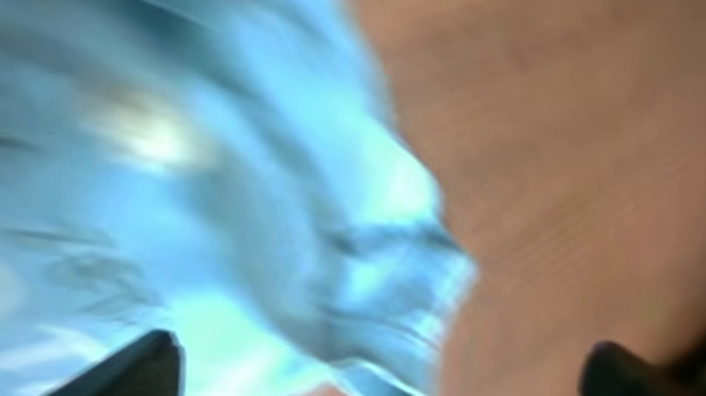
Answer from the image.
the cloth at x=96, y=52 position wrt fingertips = Left: 86 mm, up: 29 mm and forward: 93 mm.
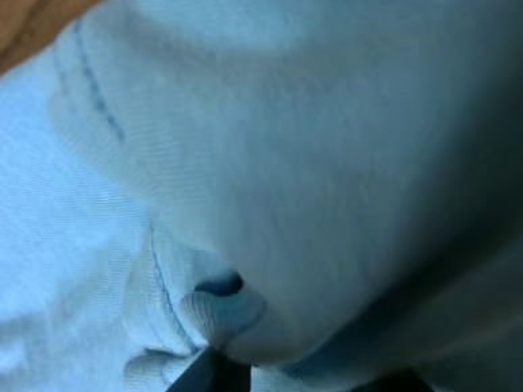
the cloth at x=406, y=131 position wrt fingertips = Right: 19 mm, up: 48 mm and forward: 3 mm.
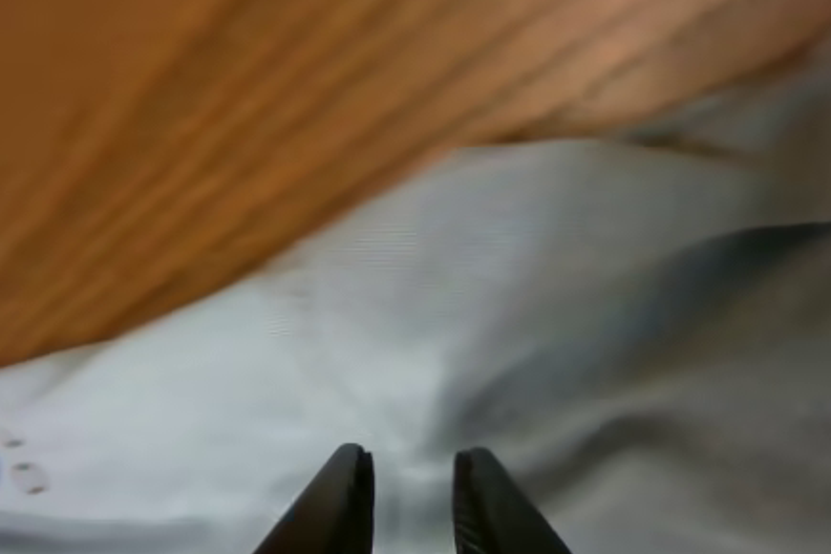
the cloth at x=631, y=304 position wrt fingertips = Right: 44 mm, up: 10 mm and forward: 37 mm.
